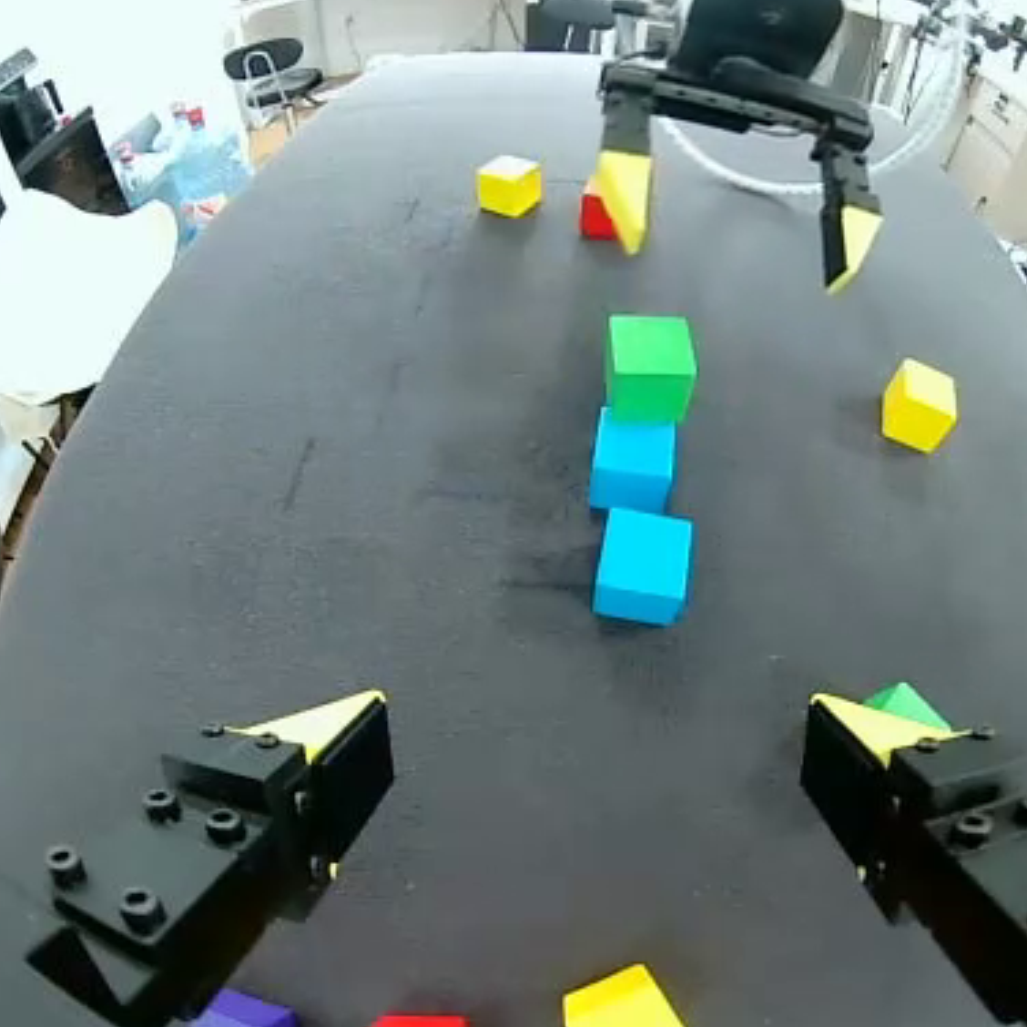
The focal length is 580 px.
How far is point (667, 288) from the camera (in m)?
0.317
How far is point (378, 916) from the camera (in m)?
0.150
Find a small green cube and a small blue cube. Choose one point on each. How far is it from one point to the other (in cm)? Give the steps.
Small green cube: at (651, 356), depth ≈ 20.7 cm
Small blue cube: at (643, 561), depth ≈ 19.7 cm
Difference in the image plane ≈ 7.4 cm
Depth difference = 20.7 - 19.7 = 1.0 cm
Distance = √(difference in the image plane² + depth difference²) = √(7.4² + 1.0²) = 7.5 cm
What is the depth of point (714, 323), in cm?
30.4
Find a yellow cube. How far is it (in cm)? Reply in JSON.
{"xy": [924, 397], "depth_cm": 24.6}
